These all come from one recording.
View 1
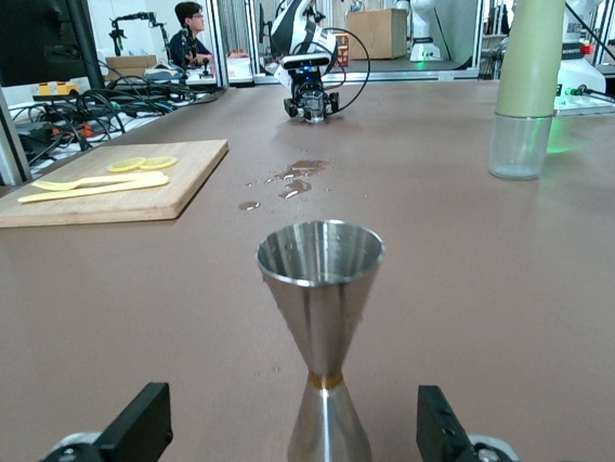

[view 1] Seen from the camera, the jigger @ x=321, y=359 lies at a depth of 16.5 cm.
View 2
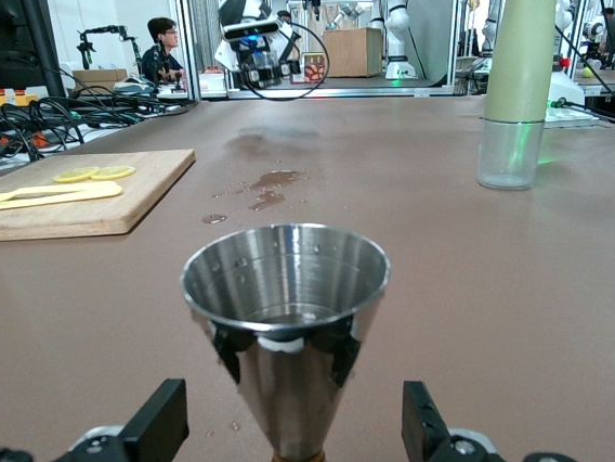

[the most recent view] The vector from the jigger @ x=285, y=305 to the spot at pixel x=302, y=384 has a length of 2.8 cm.
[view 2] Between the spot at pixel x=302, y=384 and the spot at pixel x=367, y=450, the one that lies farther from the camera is the spot at pixel x=367, y=450.
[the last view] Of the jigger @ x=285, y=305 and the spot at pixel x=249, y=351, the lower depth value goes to the spot at pixel x=249, y=351.
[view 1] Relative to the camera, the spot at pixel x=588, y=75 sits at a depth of 93.3 cm.
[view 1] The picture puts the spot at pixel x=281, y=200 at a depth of 53.6 cm.
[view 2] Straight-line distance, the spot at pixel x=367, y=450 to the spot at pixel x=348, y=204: 33.0 cm.
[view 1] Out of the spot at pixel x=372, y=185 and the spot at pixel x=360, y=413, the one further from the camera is the spot at pixel x=372, y=185.
